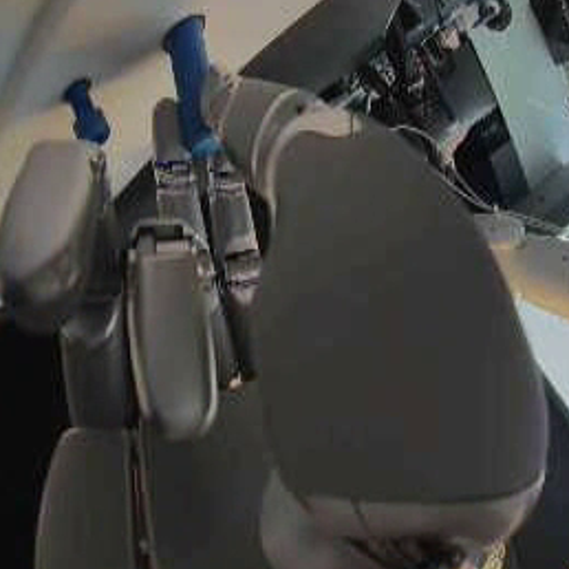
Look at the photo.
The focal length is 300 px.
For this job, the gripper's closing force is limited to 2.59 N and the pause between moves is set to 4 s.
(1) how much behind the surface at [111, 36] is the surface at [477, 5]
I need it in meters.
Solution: 0.870 meters.
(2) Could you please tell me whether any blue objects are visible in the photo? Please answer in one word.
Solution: Yes
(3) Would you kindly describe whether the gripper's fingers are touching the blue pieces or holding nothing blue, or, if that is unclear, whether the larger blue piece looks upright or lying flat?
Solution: The larger blue piece looks upright, standing on the pale surface.
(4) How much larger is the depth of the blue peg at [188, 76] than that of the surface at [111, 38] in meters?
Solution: 0.024 meters.
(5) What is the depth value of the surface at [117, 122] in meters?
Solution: 0.137 meters.
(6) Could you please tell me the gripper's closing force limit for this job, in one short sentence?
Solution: The gripper's closing force is limited to 2.59 N.
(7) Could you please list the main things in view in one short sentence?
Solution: The view shows a dark grey robot gripper, two blue peg-like pieces, a pale surface, and some dark equipment with cables in the background.
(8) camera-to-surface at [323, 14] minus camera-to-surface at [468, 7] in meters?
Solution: -0.752 meters.
